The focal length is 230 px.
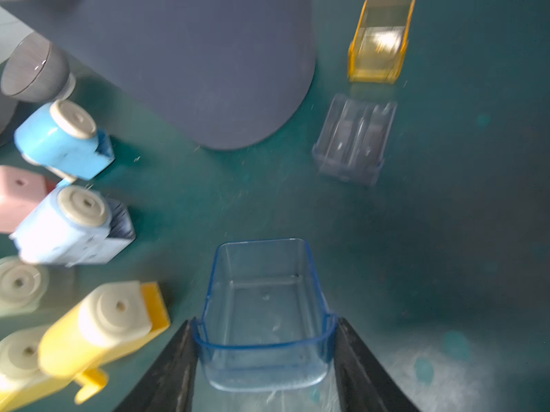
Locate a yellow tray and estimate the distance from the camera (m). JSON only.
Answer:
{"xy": [377, 46], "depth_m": 0.226}

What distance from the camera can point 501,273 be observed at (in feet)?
0.583

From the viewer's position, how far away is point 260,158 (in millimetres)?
252

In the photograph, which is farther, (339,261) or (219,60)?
(339,261)

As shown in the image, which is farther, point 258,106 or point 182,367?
point 258,106

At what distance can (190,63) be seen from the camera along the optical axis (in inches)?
5.65

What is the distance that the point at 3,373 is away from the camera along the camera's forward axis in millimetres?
182

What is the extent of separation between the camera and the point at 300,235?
0.731 feet

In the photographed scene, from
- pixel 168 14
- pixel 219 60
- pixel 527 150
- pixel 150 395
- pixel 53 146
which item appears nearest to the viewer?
pixel 150 395

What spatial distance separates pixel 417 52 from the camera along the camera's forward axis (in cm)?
22.8

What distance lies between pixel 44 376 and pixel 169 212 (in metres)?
0.171

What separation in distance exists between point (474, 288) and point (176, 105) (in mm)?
260

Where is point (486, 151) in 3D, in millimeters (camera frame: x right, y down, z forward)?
(171, -41, 196)

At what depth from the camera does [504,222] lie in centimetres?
18.3

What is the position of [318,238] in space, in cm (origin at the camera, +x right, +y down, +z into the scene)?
(4.0, 2.8, 21.8)

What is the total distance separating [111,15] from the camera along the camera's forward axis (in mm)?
106

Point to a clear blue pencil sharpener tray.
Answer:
[263,285]

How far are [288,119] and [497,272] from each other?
0.212 meters

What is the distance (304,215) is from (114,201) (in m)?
0.235
